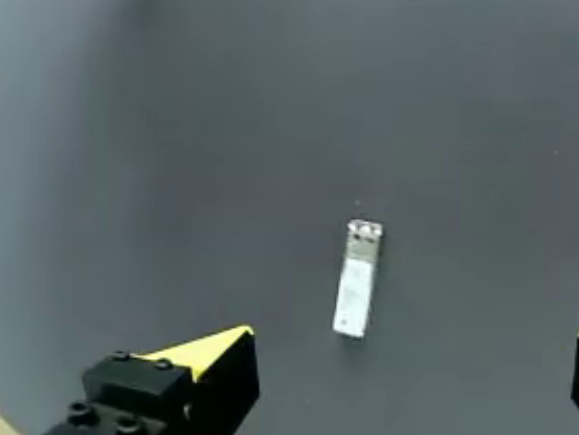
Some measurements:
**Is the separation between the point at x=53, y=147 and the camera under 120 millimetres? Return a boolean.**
False

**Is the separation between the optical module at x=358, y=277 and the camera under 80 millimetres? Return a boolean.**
False

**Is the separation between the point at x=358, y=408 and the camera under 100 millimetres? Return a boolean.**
False

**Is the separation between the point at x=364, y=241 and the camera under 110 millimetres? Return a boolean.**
False

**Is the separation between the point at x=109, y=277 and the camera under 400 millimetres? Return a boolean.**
True

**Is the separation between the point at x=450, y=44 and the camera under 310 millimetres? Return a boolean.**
True

